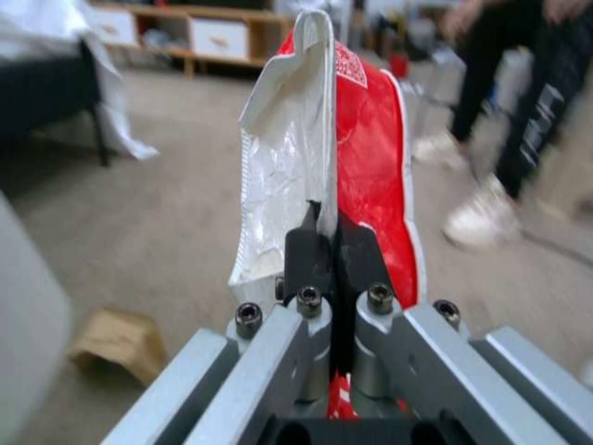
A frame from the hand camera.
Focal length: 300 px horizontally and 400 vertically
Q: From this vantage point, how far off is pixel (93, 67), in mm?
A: 1056 mm
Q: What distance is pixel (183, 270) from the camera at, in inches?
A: 30.9 in
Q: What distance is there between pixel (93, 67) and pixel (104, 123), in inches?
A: 6.9 in
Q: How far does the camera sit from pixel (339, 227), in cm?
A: 12.3 cm
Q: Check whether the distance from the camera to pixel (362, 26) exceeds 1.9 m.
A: yes
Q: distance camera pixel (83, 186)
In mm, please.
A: 1071 mm
